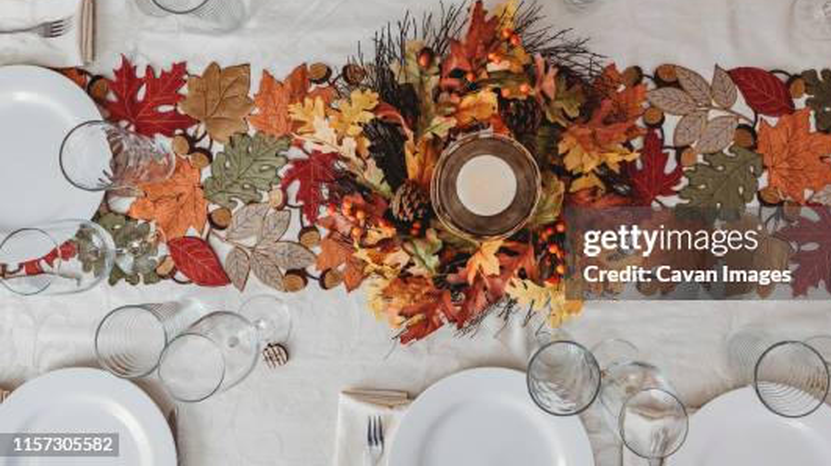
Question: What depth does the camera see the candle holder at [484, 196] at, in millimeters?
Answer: 1144 millimeters

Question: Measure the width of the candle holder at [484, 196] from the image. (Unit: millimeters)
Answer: 136 millimeters

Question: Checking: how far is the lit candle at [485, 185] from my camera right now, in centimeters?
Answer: 114.7 centimeters

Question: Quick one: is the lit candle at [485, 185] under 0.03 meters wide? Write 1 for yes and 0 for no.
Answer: 0

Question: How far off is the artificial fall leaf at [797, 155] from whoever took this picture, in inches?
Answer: 51.6 inches

